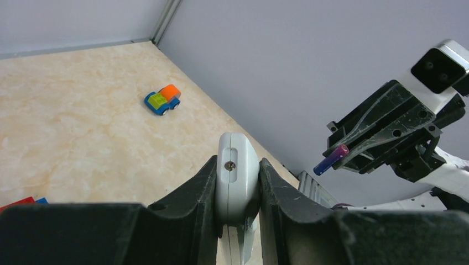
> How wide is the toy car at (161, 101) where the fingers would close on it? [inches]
Somewhere near 2.1 in.
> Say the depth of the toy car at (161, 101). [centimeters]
Roughly 59.4 cm.
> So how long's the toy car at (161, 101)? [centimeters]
It's 9.0 cm long.
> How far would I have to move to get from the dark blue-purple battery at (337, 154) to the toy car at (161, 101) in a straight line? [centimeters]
47.3 cm or so.
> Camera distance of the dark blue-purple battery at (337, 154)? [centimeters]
23.2 cm, roughly.
